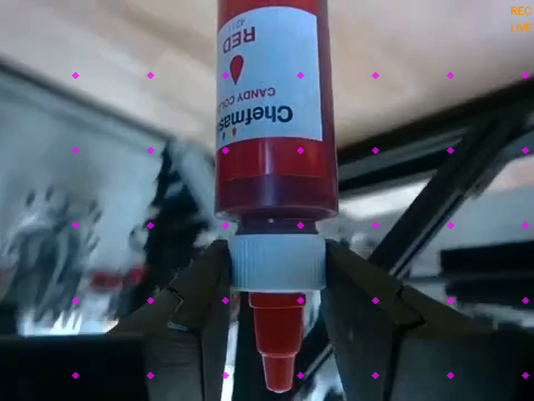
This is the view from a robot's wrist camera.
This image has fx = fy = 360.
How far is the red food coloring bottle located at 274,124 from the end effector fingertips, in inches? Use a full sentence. From the end effector fingertips to the red food coloring bottle located at 274,124 it is 1.6 inches.
